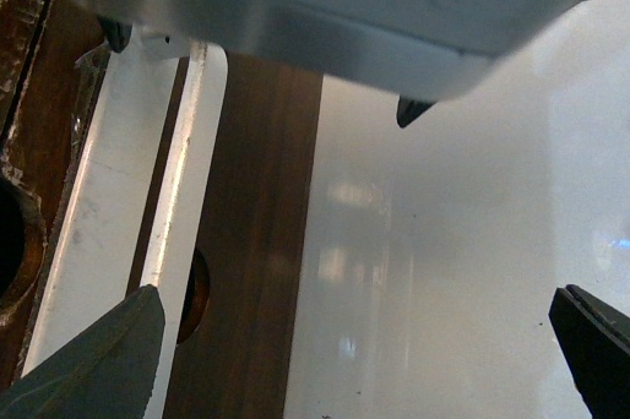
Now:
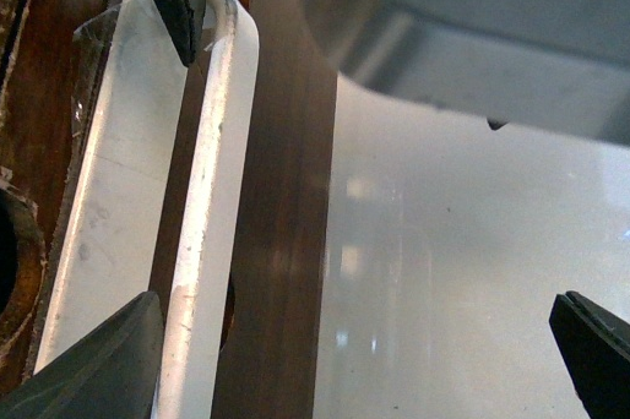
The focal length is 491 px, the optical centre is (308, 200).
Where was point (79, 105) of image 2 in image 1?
[77, 120]
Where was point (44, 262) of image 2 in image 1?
[45, 244]
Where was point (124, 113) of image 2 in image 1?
[114, 127]
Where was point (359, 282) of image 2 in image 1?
[332, 281]
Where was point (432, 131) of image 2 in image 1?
[402, 146]
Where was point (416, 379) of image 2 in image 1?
[378, 369]
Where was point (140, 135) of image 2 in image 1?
[127, 145]
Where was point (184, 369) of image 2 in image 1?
hidden
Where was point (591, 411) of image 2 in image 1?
on the gripper
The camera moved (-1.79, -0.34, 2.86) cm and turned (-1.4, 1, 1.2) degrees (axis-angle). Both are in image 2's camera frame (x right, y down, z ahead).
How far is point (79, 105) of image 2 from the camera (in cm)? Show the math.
Same point in image 1: (77, 120)
Lens distortion: small
Corrected for the turn = (77, 120) rotated by (1.4, -1, -1.2) degrees = (64, 112)
Disparity in x = 64 - 79 = -15 px
Pixels from centre = 64 - 308 = -244 px
Depth = (focal length * move right - pixels from centre * move ahead) / disparity = (491 * (-1.79) - (-244) * 2.86) / (-15) = (-878.89 - (-697.84)) / (-15) = -181.05 / (-15) = 12.1 cm
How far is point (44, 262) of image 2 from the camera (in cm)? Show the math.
Same point in image 1: (45, 244)
Lens distortion: small
Corrected for the turn = (45, 244) rotated by (1.4, -1, -1.2) degrees = (35, 238)
Disparity in y = 238 - 262 = -24 px
Pixels from centre = 238 - 200 = 38 px
Depth = (focal length * move down - pixels from centre * move ahead) / disparity = (491 * (-0.34) - 38 * 2.86) / (-24) = (-166.94 - 108.68) / (-24) = -275.62 / (-24) = 11.5 cm
